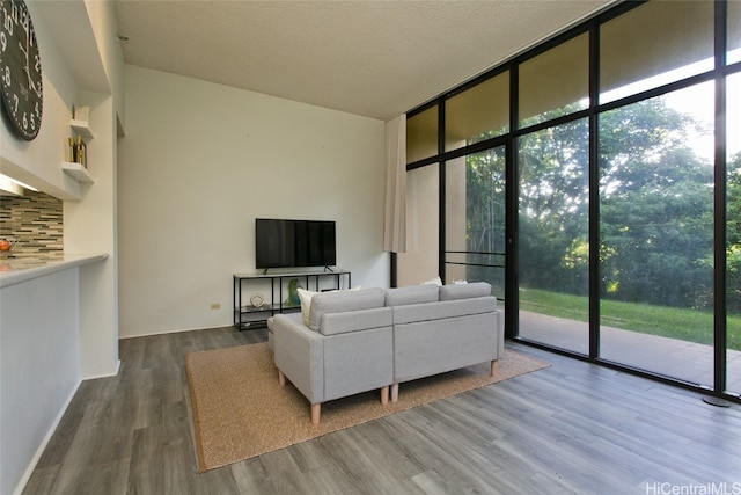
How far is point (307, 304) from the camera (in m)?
2.649
